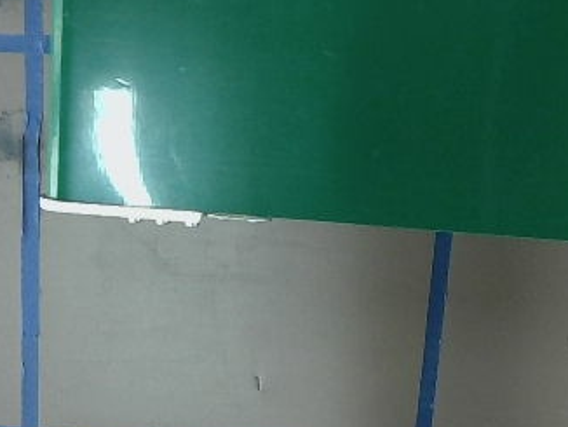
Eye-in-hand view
How much is the distance from the surface at (342, 44) to the surface at (133, 237) (cm)? Answer in a sentence. I'd say 17.8 cm.
Could you check which is nearer to the camera, the surface at (220, 351) or the surface at (290, 27)? Answer in a sentence. That's the surface at (290, 27).
camera to the surface at (9, 326) distance pls
Answer in cm. Tell me briefly. 49.3 cm.
Estimate how far from the lens the surface at (133, 237) is. Answer in cm. Tell me briefly. Approximately 48.0 cm.
what depth is the surface at (410, 30) at
Answer in cm. Tell me briefly. Maybe 38.5 cm.
